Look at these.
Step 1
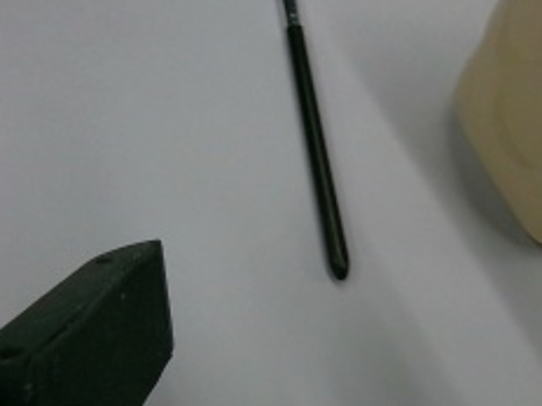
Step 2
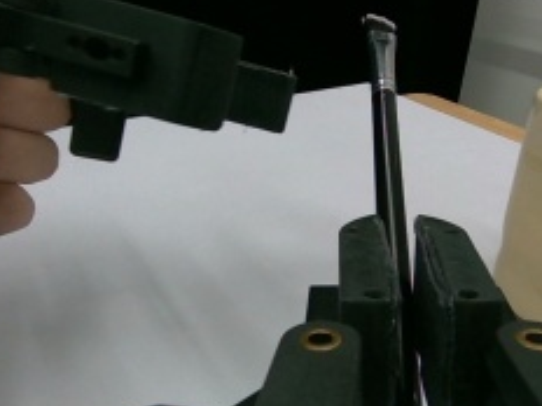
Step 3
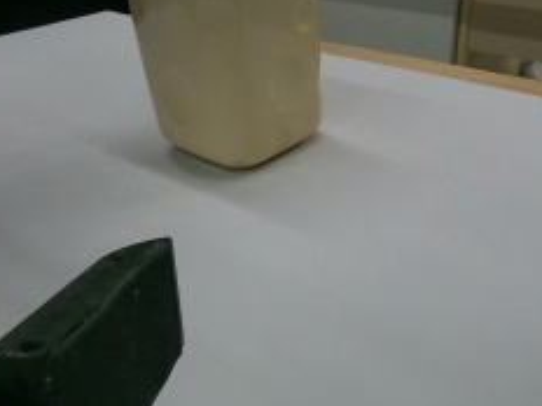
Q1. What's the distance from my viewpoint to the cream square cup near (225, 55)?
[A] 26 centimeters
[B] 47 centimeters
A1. [A]

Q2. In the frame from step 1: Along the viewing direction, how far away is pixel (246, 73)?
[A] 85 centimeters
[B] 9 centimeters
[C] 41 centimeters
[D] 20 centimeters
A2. [D]

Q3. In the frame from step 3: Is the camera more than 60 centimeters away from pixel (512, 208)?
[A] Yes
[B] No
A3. [B]

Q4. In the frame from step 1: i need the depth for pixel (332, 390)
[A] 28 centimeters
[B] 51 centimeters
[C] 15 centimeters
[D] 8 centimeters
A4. [C]

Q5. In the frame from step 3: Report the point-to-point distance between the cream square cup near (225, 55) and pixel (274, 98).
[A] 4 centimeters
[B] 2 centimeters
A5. [A]

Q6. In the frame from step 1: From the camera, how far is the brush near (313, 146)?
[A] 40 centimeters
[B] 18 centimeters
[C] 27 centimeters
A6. [B]

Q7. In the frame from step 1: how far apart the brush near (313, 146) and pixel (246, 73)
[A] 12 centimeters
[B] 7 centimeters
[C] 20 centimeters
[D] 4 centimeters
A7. [D]

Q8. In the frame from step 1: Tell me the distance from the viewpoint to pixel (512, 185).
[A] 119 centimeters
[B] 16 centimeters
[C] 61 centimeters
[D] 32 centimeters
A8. [B]

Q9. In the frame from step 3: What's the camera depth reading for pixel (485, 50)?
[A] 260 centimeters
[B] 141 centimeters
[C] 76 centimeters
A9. [B]

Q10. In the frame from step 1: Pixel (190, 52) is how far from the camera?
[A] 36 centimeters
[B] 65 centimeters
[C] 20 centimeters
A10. [C]

